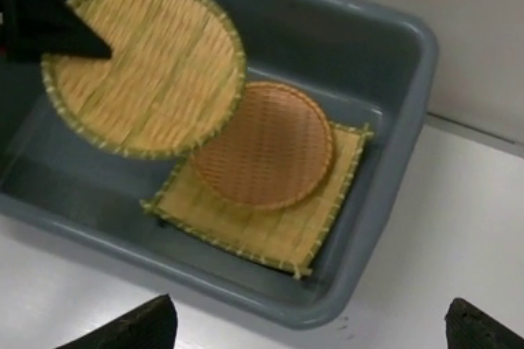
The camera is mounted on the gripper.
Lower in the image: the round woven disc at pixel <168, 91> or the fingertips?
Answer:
The fingertips.
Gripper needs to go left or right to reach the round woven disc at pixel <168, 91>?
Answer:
Left.
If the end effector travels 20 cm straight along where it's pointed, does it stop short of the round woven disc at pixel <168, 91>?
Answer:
yes
